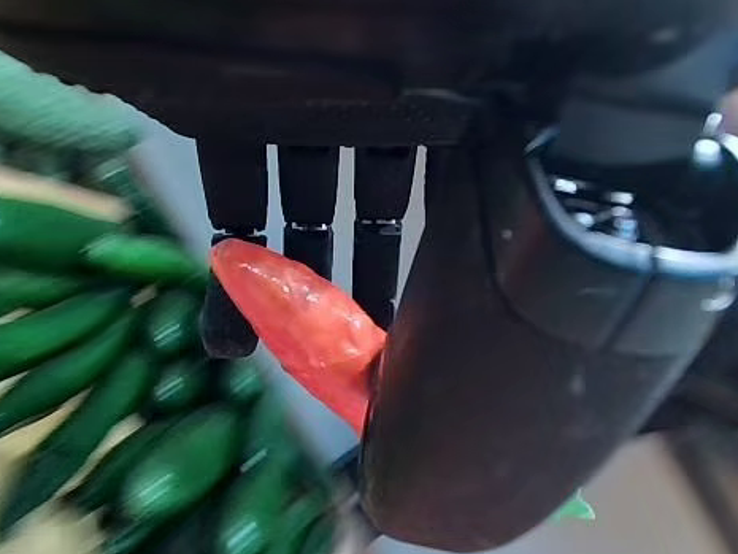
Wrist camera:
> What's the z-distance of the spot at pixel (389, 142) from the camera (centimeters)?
7.6 centimeters
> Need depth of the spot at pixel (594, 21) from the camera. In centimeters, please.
4.2 centimeters
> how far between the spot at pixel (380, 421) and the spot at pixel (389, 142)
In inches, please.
1.7 inches
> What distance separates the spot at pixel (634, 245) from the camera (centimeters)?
4.7 centimeters
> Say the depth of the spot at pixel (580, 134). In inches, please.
2.0 inches
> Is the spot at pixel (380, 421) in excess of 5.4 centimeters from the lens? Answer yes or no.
yes
